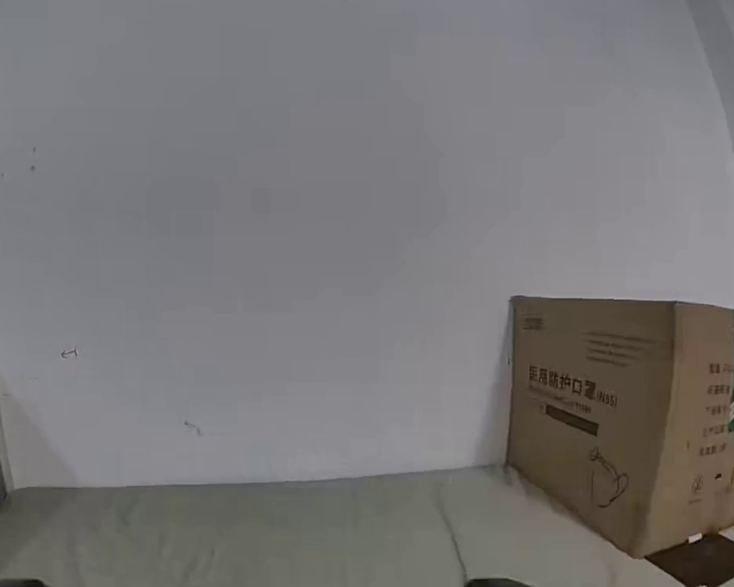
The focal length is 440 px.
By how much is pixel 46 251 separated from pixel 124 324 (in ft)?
1.013

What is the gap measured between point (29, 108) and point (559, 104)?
1.620m

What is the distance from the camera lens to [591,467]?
901 millimetres

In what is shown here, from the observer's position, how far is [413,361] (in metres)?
1.220

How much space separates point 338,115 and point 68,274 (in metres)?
0.846

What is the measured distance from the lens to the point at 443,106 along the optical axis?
1.264 m

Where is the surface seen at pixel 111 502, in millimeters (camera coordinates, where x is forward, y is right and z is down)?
(882, -625, 510)

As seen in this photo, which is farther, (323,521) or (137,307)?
(137,307)

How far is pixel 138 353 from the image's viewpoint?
1034 millimetres

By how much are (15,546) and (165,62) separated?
1.294 m

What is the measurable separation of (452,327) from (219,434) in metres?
0.707

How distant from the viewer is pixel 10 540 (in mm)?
618

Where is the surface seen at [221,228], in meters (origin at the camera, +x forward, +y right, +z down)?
(1.102, -0.365, -0.177)

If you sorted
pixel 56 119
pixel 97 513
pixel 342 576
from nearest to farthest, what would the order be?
pixel 342 576 → pixel 97 513 → pixel 56 119

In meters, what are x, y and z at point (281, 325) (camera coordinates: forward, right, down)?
(1.132, -0.219, 0.082)

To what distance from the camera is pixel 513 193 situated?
51.65 inches

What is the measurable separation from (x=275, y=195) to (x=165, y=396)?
0.605 m

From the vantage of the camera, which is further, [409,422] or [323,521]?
[409,422]

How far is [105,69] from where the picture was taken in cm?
103.3

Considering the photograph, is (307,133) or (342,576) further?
(307,133)

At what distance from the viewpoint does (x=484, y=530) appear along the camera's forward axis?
0.840 m

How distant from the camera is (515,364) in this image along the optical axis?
1.283 meters

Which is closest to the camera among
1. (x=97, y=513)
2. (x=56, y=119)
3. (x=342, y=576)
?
(x=342, y=576)
